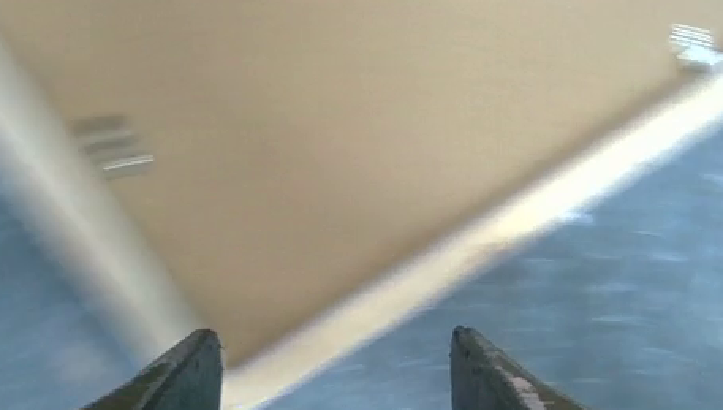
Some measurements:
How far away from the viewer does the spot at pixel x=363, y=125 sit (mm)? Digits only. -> 246
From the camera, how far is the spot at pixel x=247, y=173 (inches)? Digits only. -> 9.9
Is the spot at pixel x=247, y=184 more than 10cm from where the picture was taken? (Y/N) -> Y
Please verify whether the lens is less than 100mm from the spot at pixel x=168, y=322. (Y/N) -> N
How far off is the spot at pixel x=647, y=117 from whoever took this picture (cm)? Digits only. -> 25.8
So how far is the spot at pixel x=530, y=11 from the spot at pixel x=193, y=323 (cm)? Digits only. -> 16.8
